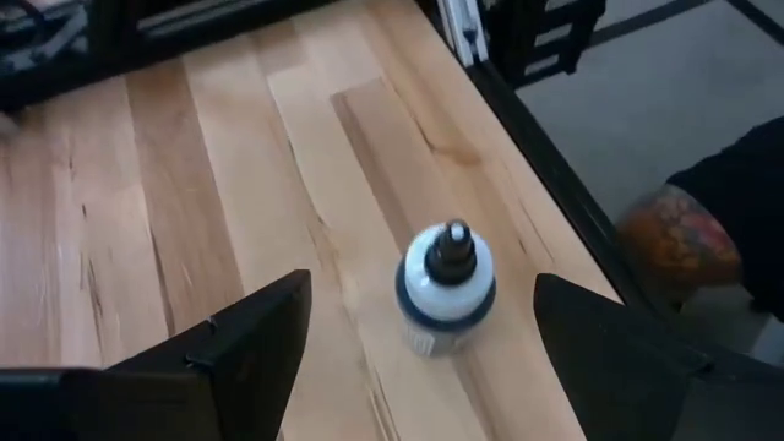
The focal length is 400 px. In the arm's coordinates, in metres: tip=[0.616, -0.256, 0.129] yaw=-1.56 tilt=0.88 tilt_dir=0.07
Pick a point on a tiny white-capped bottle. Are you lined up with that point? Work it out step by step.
Tiny white-capped bottle: pixel (445, 281)
Where the gripper would land if lowered straight down: (431, 311)
Offset right in the image: about 0.004 m
Offset up in the image: about 0.005 m
Image right, in the arm's axes = (cos(yaw), sin(yaw)) = (cos(-1.56), sin(-1.56)) = (0.011, -1.000)
Image up, in the arm's axes = (-sin(yaw), cos(yaw)) = (1.000, 0.011)
Move = offset right * image right + offset up * image up = 0.004 * (0.011, -1.000) + 0.005 * (1.000, 0.011) = (0.005, -0.004) m
Target = tip + move = (0.616, -0.256) + (0.005, -0.004) = (0.621, -0.260) m
Distance to move = sqrt(0.005^2 + (-0.004)^2) = 0.006 m
Lined up (within 0.02 m)? 0.006 < 0.02, so yes
